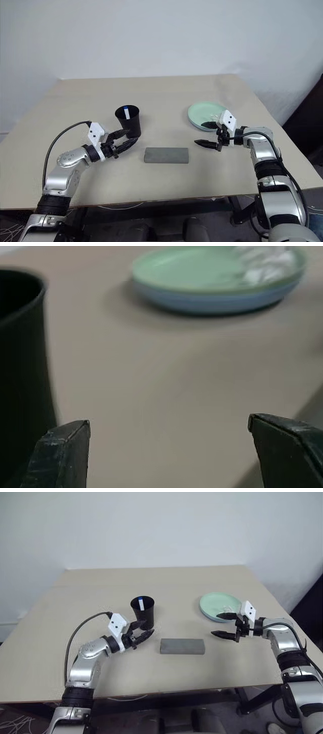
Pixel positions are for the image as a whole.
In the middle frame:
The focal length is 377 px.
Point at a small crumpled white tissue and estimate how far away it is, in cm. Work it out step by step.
Pixel: (264, 255)
Edges: (242, 265), (293, 251)
Size in the image = √((293 - 242)² + (265 - 251)²) = 53 px
Physical size ≈ 5.7 cm
Distance from the camera = focal length × physical size / size in the image = 377 × 5.7 / 53 = 40.5 cm
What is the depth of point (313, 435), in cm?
7.8
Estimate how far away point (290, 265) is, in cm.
40.3
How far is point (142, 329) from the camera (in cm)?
35.3
